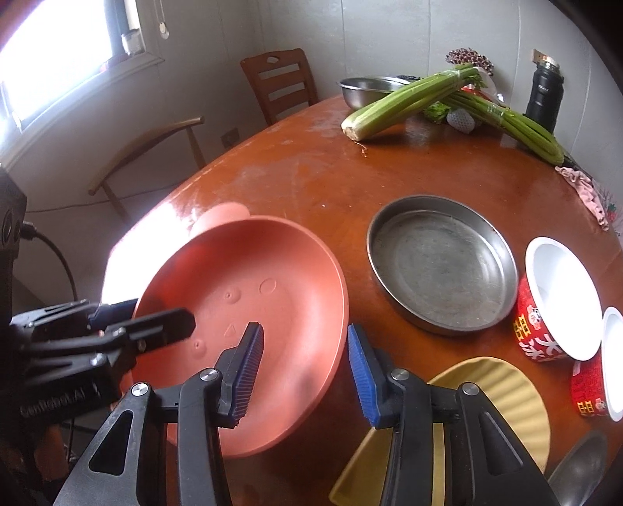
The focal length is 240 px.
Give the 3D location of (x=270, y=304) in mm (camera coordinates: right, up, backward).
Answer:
(-24, -25, -154)

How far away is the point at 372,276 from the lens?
0.184 meters

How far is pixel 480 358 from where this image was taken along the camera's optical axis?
0.359ft

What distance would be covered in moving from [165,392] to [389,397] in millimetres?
77

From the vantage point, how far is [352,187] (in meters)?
0.256

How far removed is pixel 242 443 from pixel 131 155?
947 millimetres

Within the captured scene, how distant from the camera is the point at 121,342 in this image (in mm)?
80

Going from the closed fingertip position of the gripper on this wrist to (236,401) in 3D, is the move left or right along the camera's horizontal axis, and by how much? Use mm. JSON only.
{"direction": "left", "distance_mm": 24}

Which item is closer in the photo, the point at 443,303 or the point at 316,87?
the point at 443,303

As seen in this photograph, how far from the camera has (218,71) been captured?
0.780 meters

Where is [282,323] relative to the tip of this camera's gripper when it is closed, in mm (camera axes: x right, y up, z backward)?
(-16, 1, -17)

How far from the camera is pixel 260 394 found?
0.122 meters

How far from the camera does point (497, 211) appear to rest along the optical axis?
22.0 centimetres

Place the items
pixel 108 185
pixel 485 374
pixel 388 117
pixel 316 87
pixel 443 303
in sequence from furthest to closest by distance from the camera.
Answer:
pixel 316 87, pixel 108 185, pixel 388 117, pixel 443 303, pixel 485 374

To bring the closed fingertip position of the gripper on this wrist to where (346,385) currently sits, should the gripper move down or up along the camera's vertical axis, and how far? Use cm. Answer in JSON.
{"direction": "down", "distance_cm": 3.9}

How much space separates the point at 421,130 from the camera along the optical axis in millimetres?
359

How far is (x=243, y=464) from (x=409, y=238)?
22.0cm

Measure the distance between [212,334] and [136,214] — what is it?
0.902 meters

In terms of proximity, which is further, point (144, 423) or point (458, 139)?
point (458, 139)

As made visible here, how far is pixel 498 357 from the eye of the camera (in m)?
0.129

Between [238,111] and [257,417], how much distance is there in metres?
1.301

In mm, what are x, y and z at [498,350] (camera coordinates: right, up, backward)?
(146, -64, -132)

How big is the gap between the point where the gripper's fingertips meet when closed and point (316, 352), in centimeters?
1.2

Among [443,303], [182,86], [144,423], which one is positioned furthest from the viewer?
[182,86]

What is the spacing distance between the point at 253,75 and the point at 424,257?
994 mm

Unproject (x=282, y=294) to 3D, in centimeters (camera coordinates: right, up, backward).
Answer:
(-1.6, -1.8, -15.6)

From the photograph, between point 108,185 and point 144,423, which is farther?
point 108,185
